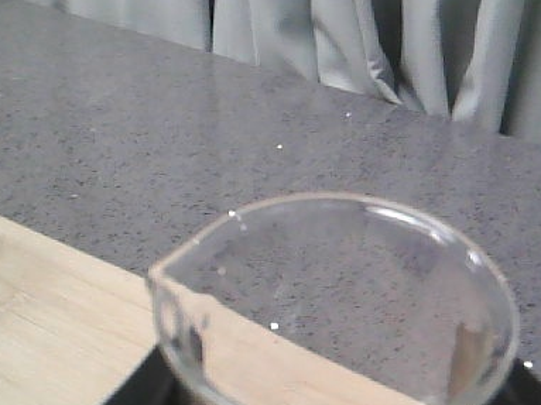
lens-to-surface at (375, 308) distance = 0.124 metres
estimated depth of the surface at (294, 239) = 0.114 metres
straight-line distance the surface at (290, 357) to the surface at (294, 239) = 0.036 metres
proximity winner the surface at (278, 69) vs the surface at (235, 191) = the surface at (235, 191)
depth to the surface at (156, 175) = 0.449 metres
the surface at (290, 357) depth from viewpoint = 0.140 metres
depth reading for the surface at (139, 402) = 0.091 metres
